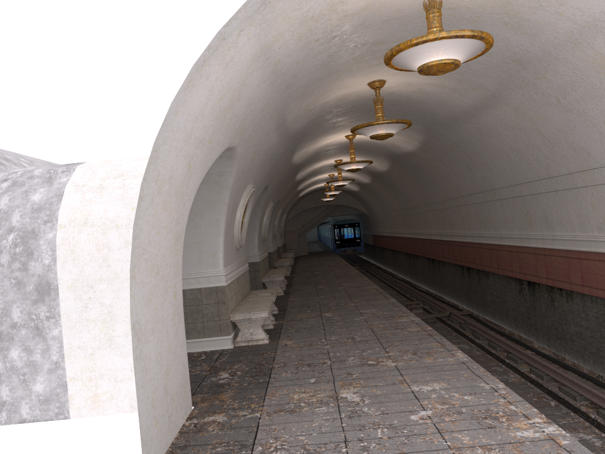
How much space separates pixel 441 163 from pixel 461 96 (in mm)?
4599

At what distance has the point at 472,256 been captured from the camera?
44.8 ft

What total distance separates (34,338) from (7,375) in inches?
18.8

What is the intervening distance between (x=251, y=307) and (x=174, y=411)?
4.07 m

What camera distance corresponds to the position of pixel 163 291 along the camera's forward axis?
4.66 meters

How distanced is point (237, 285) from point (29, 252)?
436cm

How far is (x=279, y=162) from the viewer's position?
11.7m

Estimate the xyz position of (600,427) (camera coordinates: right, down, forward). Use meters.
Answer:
(3.72, 2.51, 6.54)

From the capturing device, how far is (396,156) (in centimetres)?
1561

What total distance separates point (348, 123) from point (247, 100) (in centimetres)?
629

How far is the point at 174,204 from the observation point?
15.8 feet

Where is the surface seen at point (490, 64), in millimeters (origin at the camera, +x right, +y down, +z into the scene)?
(2566, -2211, 7144)

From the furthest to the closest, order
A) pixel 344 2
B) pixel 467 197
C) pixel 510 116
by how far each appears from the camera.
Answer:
1. pixel 467 197
2. pixel 510 116
3. pixel 344 2

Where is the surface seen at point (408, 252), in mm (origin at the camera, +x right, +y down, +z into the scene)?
(4483, 1086, 22150)

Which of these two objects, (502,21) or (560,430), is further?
(502,21)

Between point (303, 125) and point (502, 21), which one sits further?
point (303, 125)

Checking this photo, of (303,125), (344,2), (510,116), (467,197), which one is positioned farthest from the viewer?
(467,197)

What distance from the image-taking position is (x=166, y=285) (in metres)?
4.76

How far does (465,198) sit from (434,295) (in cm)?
602

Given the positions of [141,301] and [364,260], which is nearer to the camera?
[141,301]

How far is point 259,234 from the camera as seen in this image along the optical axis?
47.8 ft

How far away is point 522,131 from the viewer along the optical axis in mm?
8481

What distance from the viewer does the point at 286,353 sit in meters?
7.42
